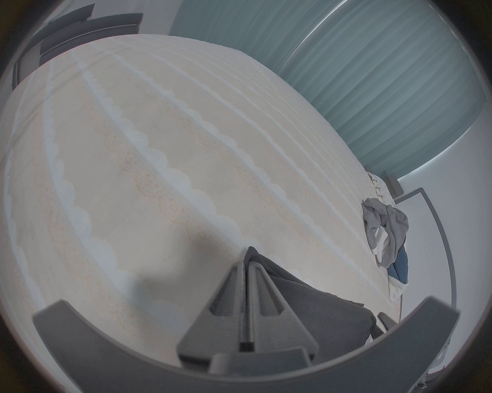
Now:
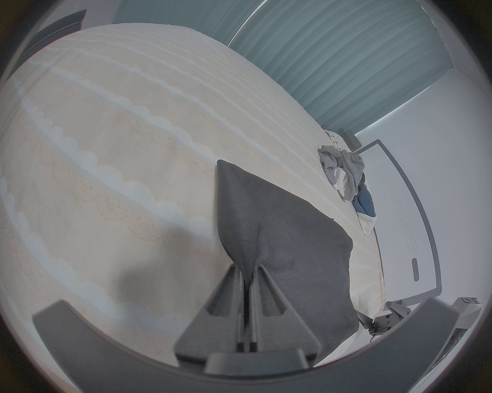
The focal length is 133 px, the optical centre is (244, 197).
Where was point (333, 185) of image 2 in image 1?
[372, 249]
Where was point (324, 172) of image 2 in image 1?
[366, 233]
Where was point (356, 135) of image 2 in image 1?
[399, 180]
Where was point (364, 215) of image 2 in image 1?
[395, 280]
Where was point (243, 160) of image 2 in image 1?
[277, 240]
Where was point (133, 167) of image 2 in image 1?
[129, 249]
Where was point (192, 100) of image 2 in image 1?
[227, 143]
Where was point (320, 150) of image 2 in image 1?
[364, 204]
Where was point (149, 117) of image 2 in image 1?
[162, 169]
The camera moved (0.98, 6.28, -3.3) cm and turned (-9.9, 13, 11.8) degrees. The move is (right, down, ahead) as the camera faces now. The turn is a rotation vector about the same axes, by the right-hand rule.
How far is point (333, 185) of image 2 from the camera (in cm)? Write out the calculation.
Match in image 1: (372, 249)
Lens distortion: too large to triangulate
Depth by eye ≈ 39.0 cm
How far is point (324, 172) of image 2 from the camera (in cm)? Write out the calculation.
Match in image 1: (366, 233)
Lens distortion: too large to triangulate
Depth by eye ≈ 39.5 cm
